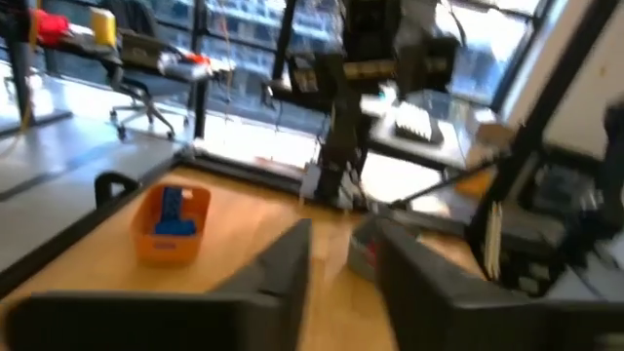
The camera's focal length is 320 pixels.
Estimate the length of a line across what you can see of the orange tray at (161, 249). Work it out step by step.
True size ≈ 11.5 cm
Edges: (134, 217), (205, 229)
Apparent size = √((205 - 134)² + (229 - 217)²) = 72 px
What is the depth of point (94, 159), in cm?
237.8
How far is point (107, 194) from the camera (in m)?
0.599
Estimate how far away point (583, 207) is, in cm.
70.7
